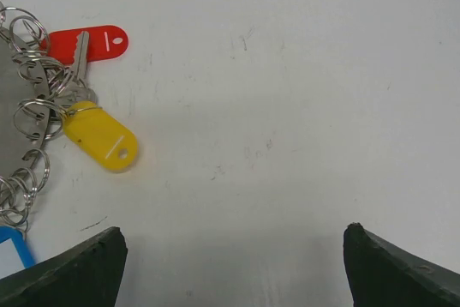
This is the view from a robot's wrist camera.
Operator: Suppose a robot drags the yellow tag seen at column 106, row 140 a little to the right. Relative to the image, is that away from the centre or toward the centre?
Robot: toward the centre
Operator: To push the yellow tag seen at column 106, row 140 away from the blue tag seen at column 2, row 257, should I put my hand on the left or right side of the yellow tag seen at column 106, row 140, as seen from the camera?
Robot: left
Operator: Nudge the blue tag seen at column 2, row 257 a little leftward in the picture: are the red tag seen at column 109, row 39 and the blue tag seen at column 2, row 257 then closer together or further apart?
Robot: further apart
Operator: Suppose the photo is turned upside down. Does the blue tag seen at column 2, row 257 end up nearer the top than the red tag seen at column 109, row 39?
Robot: yes
